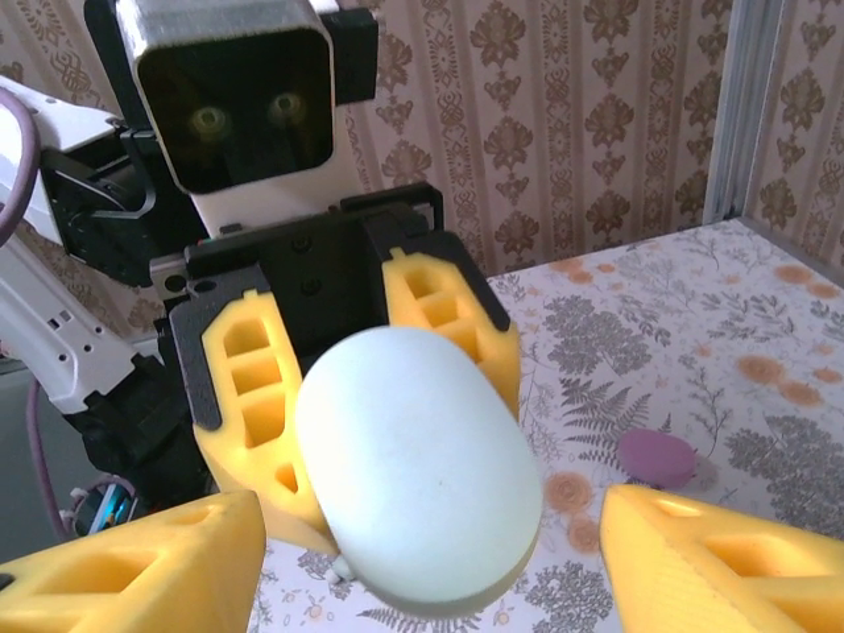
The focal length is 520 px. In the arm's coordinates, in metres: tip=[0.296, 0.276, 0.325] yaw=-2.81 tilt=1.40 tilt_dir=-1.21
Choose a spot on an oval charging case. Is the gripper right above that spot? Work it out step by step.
Oval charging case: pixel (416, 475)
Spot straight below the gripper: (432, 512)
Gap right in the picture ≈ -0.002 m
Gap up in the picture ≈ 0.003 m
Picture right, in the arm's axes = (cos(yaw), sin(yaw)) = (cos(-2.81), sin(-2.81)) = (-0.946, -0.326)
Picture up, in the arm's axes = (-sin(yaw), cos(yaw)) = (0.326, -0.946)
Move = gap right · picture right + gap up · picture up = -0.002 · (-0.946, -0.326) + 0.003 · (0.326, -0.946) = (0.003, -0.002) m
Goal = tip + move = (0.296, 0.276) + (0.003, -0.002) = (0.299, 0.274) m
Length of the move = √(0.003² + (-0.002)²) = 0.004 m
Lined up (within 0.02 m)? 0.004 < 0.02, so yes
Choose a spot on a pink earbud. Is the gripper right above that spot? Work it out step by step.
Pink earbud: pixel (657, 459)
Spot straight below the gripper: (432, 512)
Gap right in the picture ≈ 0.146 m
Gap up in the picture ≈ 0.217 m
Picture right, in the arm's axes = (cos(yaw), sin(yaw)) = (cos(-2.81), sin(-2.81)) = (-0.946, -0.326)
Picture up, in the arm's axes = (-sin(yaw), cos(yaw)) = (0.326, -0.946)
Move = gap right · picture right + gap up · picture up = 0.146 · (-0.946, -0.326) + 0.217 · (0.326, -0.946) = (-0.067, -0.253) m
Goal = tip + move = (0.296, 0.276) + (-0.067, -0.253) = (0.229, 0.023) m
Length of the move = √((-0.067)² + (-0.253)²) = 0.262 m
Lined up (within 0.02 m)? 0.262 ≥ 0.02, so no
